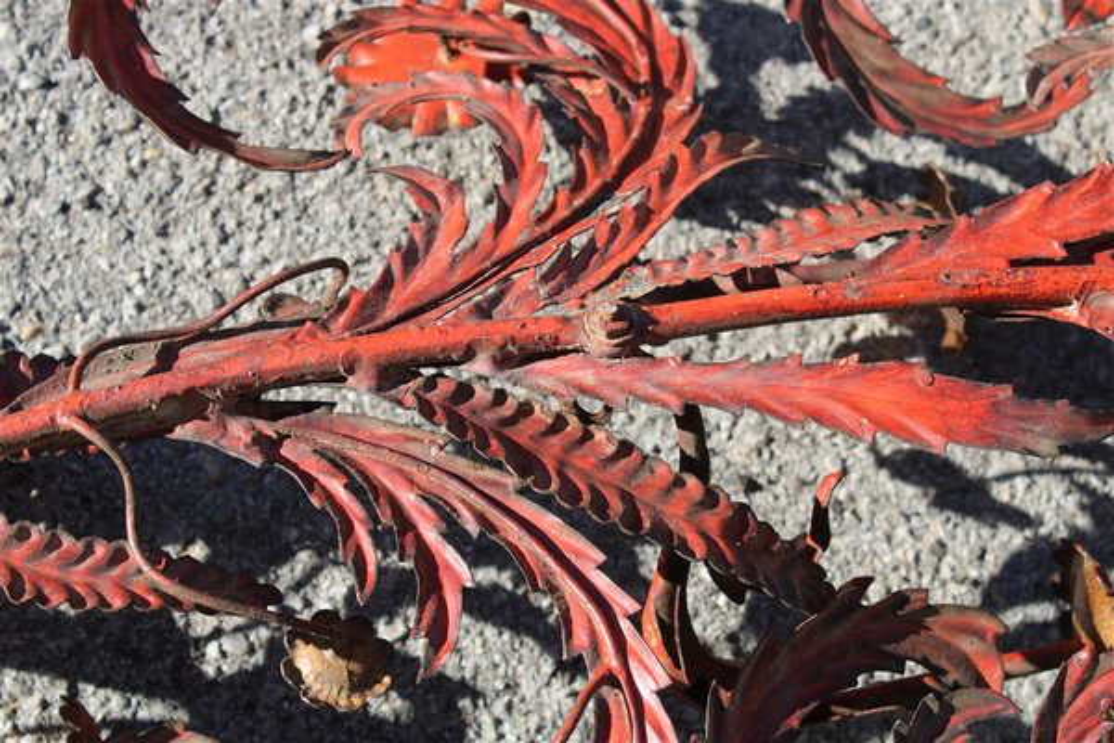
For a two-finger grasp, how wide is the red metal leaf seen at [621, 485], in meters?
0.019 meters
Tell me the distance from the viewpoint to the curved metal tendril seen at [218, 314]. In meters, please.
0.609 meters
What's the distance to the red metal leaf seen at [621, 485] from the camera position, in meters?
0.590 meters
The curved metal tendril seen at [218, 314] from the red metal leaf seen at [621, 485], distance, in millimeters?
115 millimeters
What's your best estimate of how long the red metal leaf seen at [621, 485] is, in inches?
4.7 inches
